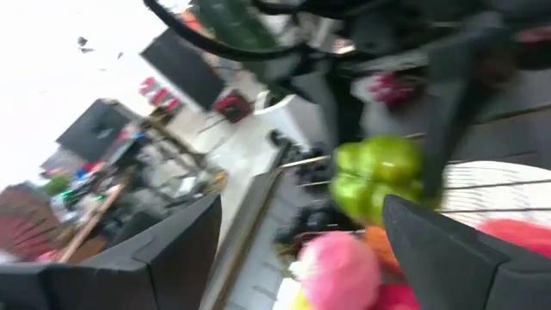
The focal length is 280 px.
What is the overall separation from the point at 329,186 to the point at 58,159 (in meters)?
3.720

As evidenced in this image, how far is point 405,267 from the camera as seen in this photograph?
3.58 inches

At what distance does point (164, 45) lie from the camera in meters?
5.063

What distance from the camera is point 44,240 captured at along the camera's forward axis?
219.3cm

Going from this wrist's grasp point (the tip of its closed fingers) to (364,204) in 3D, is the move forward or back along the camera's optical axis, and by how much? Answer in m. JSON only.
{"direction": "forward", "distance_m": 0.052}

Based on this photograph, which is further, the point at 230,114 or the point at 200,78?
the point at 200,78

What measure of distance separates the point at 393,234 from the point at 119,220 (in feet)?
10.165

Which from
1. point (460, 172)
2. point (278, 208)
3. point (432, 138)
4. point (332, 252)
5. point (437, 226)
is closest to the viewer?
point (437, 226)

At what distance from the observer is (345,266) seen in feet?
0.756

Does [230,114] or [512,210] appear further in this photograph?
[230,114]

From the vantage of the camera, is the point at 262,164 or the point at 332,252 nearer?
the point at 332,252

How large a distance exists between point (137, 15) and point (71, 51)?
139.0 cm

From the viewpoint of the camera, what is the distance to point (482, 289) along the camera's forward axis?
6.1 cm

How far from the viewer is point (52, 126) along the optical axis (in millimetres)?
3768

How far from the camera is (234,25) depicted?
416 mm

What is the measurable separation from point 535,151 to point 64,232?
2934 mm

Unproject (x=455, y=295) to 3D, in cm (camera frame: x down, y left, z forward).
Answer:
(3.5, -4.5, 6.9)

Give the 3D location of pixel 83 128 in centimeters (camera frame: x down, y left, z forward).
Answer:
(-31.3, 209.8, 297.5)

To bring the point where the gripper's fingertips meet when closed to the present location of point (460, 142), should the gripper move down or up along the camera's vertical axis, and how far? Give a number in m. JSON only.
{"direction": "up", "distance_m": 0.027}

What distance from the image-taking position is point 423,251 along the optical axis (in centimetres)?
8.1

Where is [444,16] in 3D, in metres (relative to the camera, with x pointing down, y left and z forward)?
(-0.076, -0.090, 0.149)

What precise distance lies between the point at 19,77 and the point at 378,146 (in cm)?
496.5

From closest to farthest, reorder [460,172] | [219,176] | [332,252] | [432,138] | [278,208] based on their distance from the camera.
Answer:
[432,138] → [332,252] → [460,172] → [278,208] → [219,176]

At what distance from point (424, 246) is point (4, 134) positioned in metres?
4.779

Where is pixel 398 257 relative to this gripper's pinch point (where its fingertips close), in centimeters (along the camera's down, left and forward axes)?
(1.6, -3.1, -1.4)

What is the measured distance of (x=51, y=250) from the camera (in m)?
2.209

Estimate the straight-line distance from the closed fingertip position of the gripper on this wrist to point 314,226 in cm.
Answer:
18.4
